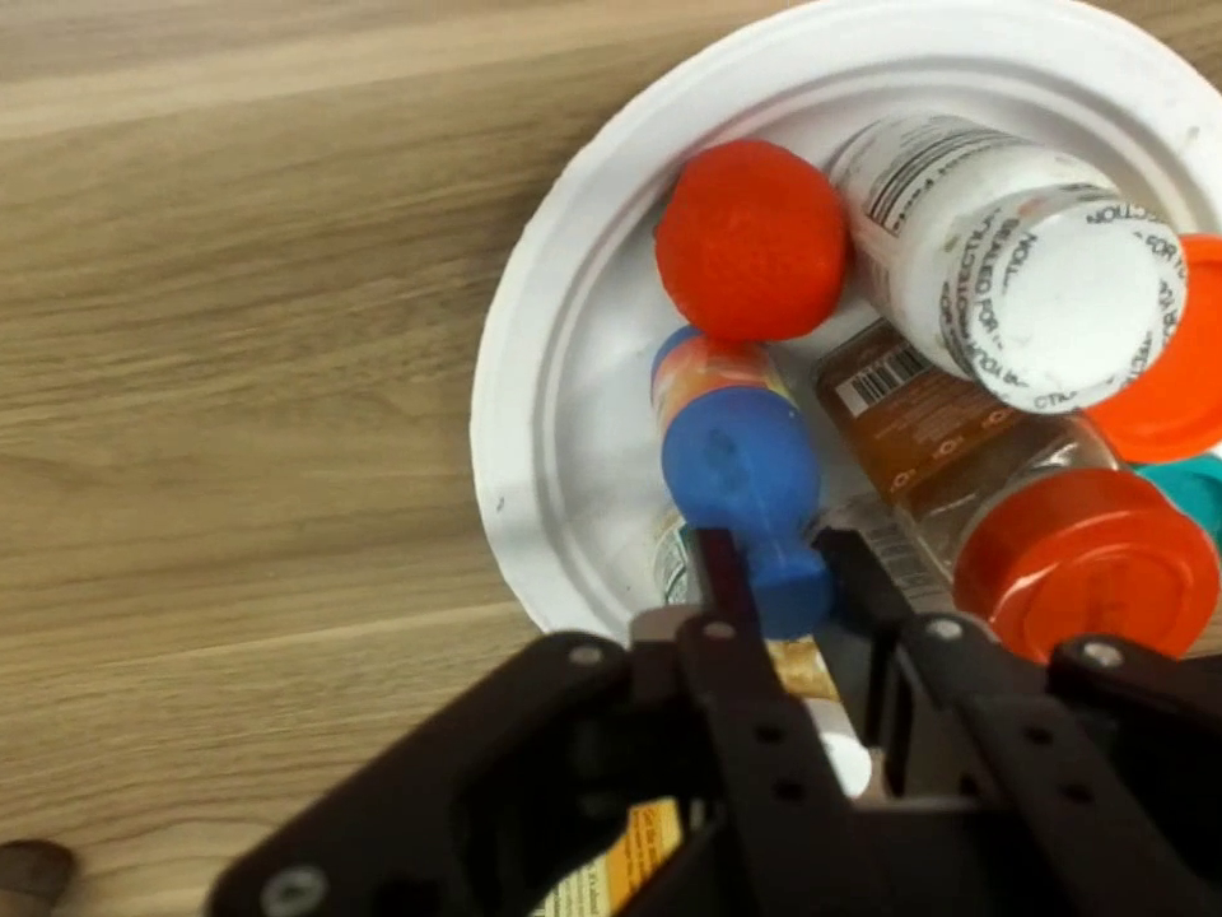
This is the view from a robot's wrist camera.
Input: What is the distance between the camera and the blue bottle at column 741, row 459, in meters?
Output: 0.181 metres from the camera.
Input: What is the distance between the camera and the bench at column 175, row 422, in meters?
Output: 0.255 metres from the camera.
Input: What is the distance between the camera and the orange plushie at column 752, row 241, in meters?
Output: 0.197 metres from the camera.
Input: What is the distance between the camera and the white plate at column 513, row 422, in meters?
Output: 0.239 metres from the camera.
